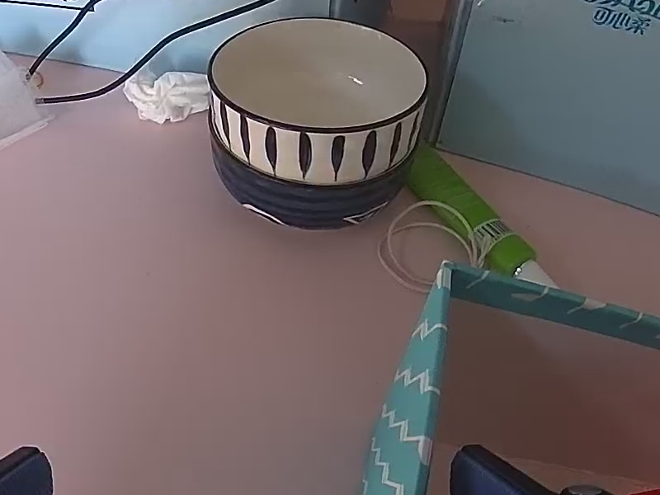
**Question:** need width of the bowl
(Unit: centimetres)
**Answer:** 9.6 centimeters

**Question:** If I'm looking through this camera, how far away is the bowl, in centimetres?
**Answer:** 30.9 centimeters

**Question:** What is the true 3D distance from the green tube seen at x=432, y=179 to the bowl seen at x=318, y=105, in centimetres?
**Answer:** 7.5 centimeters

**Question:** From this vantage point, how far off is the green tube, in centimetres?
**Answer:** 32.2 centimeters

